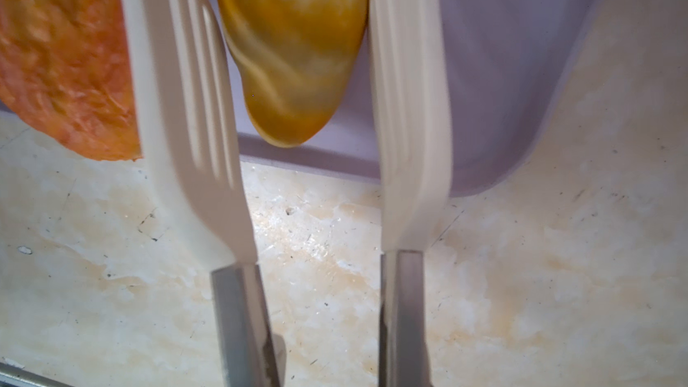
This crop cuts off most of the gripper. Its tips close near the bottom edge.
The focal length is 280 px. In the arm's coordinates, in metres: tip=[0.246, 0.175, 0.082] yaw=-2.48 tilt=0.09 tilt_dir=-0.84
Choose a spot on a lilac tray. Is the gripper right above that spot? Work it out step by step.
Lilac tray: at (515, 21)
Where the gripper would land: (325, 256)
Gap right in the picture ≈ 0.080 m
Gap up in the picture ≈ 0.110 m
Picture right, in the arm's axes = (cos(yaw), sin(yaw)) = (cos(-2.48), sin(-2.48)) = (-0.789, -0.614)
Picture up, in the arm's axes = (-sin(yaw), cos(yaw)) = (0.614, -0.789)
Move = gap right × picture right + gap up × picture up = 0.080 × (-0.789, -0.614) + 0.110 × (0.614, -0.789) = (0.004, -0.136) m
Goal = tip + move = (0.246, 0.175) + (0.004, -0.136) = (0.250, 0.039) m
Distance to move = √(0.004² + (-0.136)²) = 0.136 m
Lined up (within 0.02 m)? 0.136 ≥ 0.02, so no
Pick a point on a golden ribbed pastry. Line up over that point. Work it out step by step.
Golden ribbed pastry: at (31, 31)
Where the gripper would land: (325, 256)
Gap right in the picture ≈ -0.089 m
Gap up in the picture ≈ 0.100 m
Picture right, in the arm's axes = (cos(yaw), sin(yaw)) = (cos(-2.48), sin(-2.48)) = (-0.789, -0.614)
Picture up, in the arm's axes = (-sin(yaw), cos(yaw)) = (0.614, -0.789)
Move = gap right × picture right + gap up × picture up = -0.089 × (-0.789, -0.614) + 0.100 × (0.614, -0.789) = (0.132, -0.024) m
Goal = tip + move = (0.246, 0.175) + (0.132, -0.024) = (0.378, 0.151) m
Distance to move = √(0.132² + (-0.024)²) = 0.134 m
Lined up already (within 0.02 m)? 0.134 ≥ 0.02, so no
